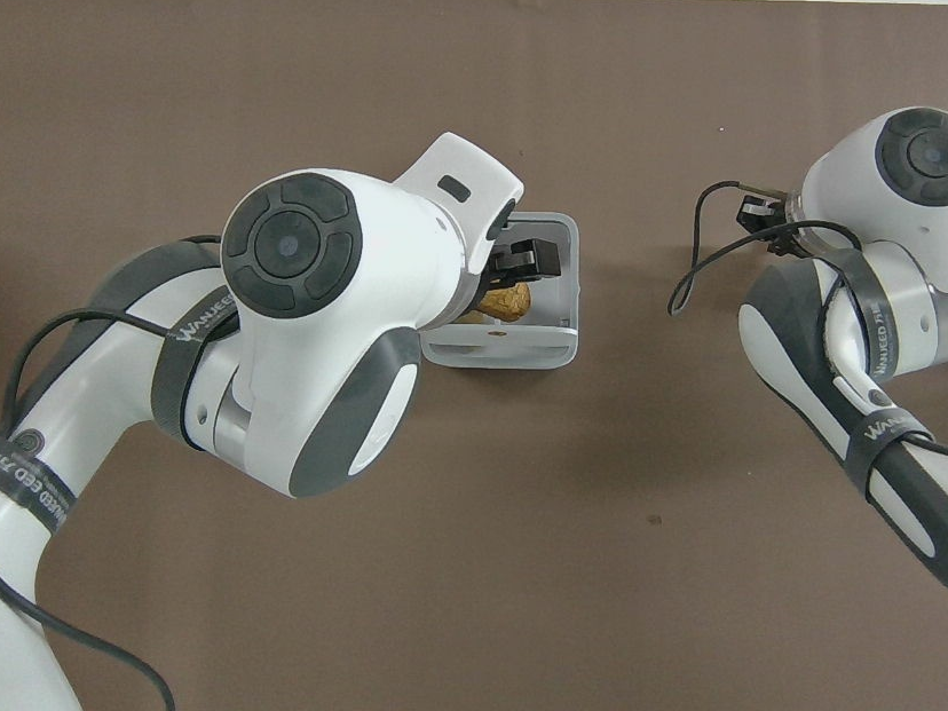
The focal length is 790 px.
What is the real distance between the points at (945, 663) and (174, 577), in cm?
81.5
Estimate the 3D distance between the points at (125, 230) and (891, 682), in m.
0.966
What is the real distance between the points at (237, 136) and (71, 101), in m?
0.198
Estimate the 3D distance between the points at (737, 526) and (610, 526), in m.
0.138
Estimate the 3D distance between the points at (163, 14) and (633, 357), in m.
0.680
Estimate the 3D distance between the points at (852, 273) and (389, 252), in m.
0.338
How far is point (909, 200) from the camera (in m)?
0.511
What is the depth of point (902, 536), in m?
0.468
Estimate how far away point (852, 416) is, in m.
0.491
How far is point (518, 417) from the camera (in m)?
0.863
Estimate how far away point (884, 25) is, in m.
0.929
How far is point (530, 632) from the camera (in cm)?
82.8
